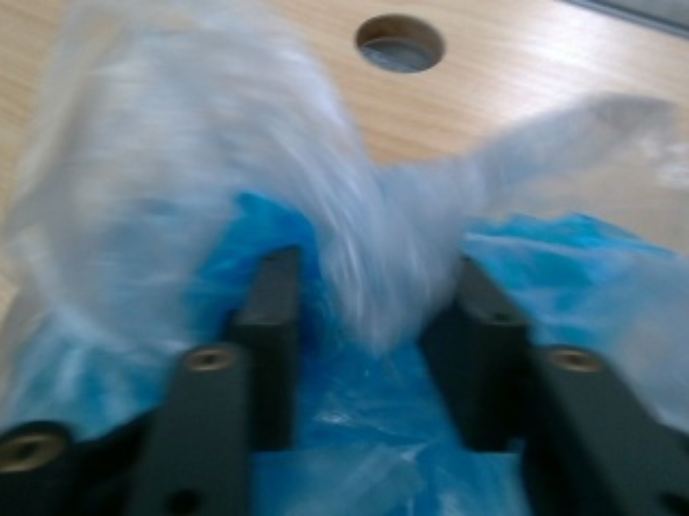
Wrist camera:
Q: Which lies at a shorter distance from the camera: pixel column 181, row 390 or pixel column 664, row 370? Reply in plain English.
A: Of pixel column 181, row 390 and pixel column 664, row 370, the one in front from the camera's view is pixel column 181, row 390.
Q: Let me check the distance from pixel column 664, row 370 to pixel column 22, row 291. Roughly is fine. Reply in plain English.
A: Pixel column 22, row 291 lies at a distance from pixel column 664, row 370 of about 24 cm.
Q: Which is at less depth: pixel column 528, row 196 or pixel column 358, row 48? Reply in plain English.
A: In this photo, of pixel column 528, row 196 and pixel column 358, row 48, the one closer to the camera is pixel column 528, row 196.
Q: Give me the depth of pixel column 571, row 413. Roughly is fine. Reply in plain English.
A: Seen from the camera, pixel column 571, row 413 lies at a depth of 6 cm.
